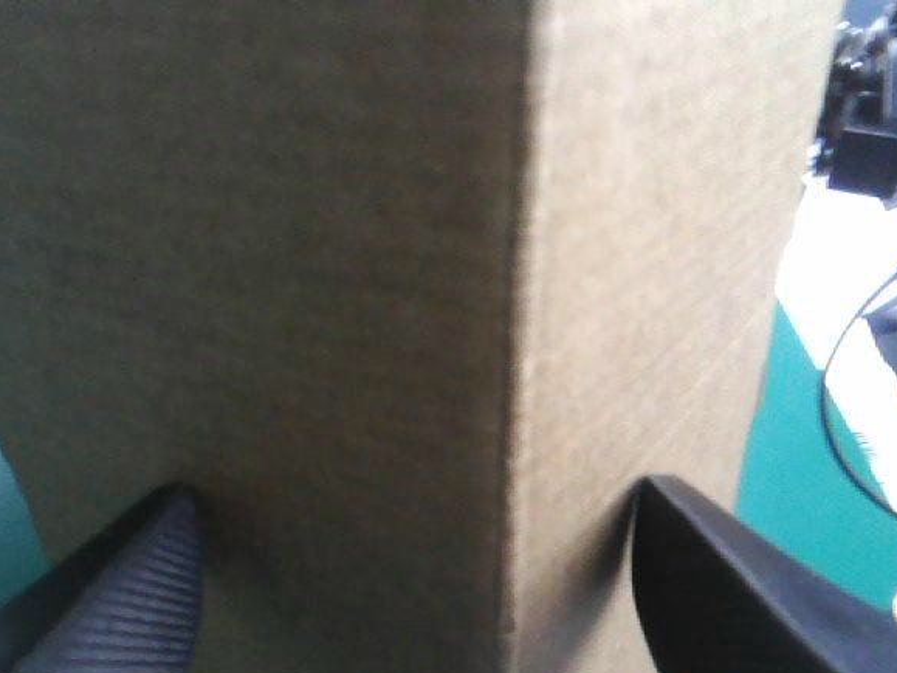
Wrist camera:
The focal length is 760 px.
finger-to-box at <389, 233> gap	6 cm.
